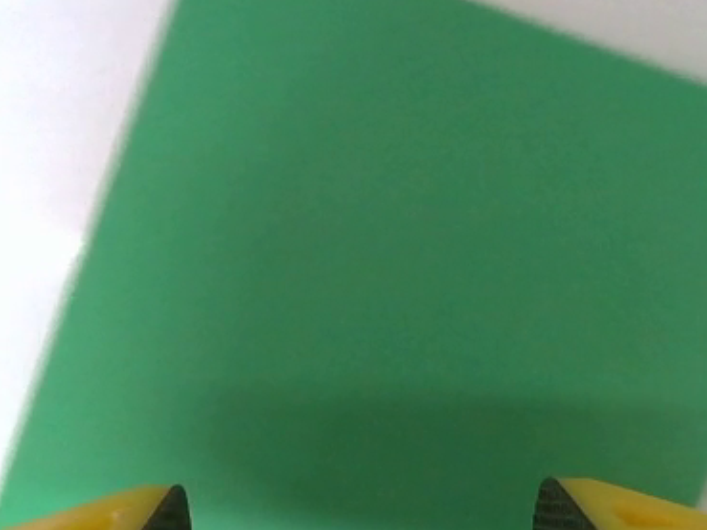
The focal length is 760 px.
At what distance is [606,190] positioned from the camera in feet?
0.34

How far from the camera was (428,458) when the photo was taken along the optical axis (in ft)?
0.36

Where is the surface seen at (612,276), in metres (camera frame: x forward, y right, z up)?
(0.104, 0.035, -0.002)

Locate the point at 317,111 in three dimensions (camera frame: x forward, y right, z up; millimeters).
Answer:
(107, -5, 22)

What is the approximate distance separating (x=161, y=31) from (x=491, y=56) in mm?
48

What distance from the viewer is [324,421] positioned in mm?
112

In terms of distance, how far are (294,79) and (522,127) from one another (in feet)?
0.11

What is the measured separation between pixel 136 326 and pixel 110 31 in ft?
0.14

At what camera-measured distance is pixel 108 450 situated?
0.12 metres

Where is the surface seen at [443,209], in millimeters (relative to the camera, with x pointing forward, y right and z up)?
(106, 13, 8)

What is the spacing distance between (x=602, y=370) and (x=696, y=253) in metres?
0.02

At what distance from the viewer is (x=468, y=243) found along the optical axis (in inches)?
4.18

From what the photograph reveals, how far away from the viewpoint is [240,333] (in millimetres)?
112

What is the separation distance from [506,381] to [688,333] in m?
0.03

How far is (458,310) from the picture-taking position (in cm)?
10.7

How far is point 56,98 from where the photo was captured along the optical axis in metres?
0.11

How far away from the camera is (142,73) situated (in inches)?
4.35

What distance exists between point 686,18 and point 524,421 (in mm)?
59
